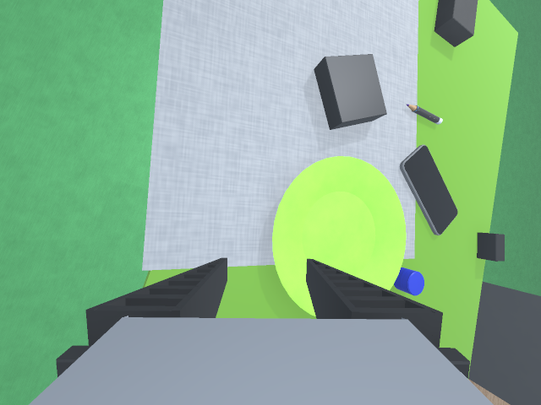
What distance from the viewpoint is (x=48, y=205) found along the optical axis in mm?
811

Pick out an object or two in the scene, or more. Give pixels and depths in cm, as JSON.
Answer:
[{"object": "plate", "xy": [339, 226], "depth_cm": 30.7}, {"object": "block", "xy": [490, 246], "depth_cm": 41.2}, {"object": "phone", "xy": [428, 189], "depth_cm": 37.2}, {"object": "box", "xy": [350, 89], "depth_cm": 29.0}, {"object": "pen", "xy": [425, 114], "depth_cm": 37.3}, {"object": "cylinder", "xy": [409, 282], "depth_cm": 32.2}]

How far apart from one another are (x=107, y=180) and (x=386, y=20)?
1.06m

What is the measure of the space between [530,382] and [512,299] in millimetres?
288

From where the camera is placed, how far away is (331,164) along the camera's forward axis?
0.952 ft

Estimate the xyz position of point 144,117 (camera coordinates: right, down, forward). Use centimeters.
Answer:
(-57.5, -38.7, 93.4)

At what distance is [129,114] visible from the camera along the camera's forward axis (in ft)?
3.00

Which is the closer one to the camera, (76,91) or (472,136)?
(472,136)

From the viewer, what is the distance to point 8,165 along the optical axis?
0.77 metres

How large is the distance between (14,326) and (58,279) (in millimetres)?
200

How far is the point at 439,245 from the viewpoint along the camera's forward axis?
1.284ft

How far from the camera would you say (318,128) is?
0.30 metres

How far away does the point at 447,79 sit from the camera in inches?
16.29

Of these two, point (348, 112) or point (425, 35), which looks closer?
point (348, 112)

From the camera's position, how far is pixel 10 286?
2.516 feet

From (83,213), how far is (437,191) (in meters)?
1.18

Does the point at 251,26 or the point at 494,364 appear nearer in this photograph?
the point at 251,26

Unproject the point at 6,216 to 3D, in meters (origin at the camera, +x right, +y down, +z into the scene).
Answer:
(-0.989, 0.052, 0.768)
